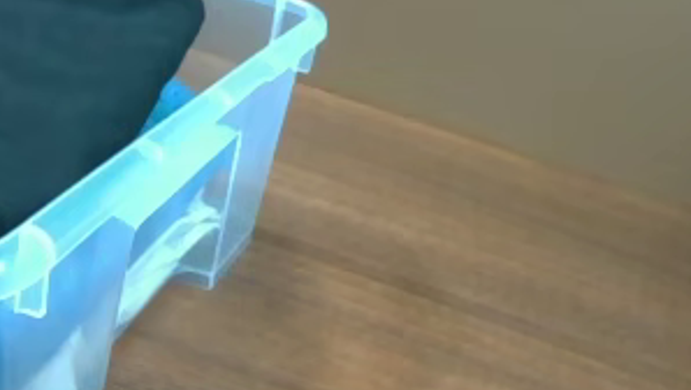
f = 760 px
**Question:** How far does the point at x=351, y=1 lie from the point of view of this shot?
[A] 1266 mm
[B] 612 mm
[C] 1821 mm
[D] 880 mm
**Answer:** [B]

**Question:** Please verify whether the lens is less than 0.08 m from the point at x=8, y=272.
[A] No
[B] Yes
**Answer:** [A]

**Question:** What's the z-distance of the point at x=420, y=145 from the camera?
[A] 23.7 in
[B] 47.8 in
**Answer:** [A]

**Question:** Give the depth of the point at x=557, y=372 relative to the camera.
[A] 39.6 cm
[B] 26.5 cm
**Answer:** [A]

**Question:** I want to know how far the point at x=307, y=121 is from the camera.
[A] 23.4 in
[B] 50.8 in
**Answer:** [A]

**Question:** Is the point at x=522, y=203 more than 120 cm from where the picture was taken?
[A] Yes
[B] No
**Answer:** [B]

